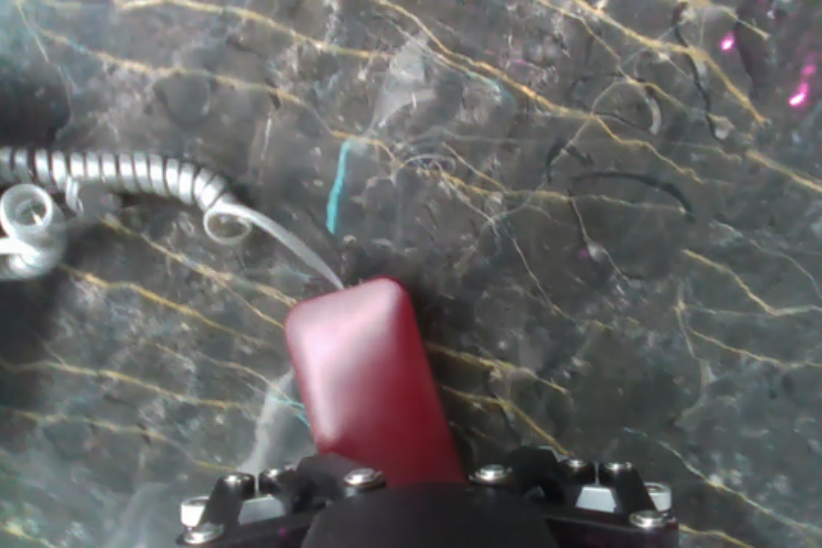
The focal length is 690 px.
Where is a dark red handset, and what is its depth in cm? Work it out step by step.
Location: (369, 396)
Edge pixels: (307, 414), (431, 376)
Apparent size = √((431 - 307)² + (414 - 376)²) = 130 px
Physical size ≈ 4.6 cm
Depth = focal length × physical size / apparent size = 690 × 4.6 / 130 = 24.4 cm
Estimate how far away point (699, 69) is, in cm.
23.4
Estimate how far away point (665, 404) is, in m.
0.27
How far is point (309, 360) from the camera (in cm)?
23.9
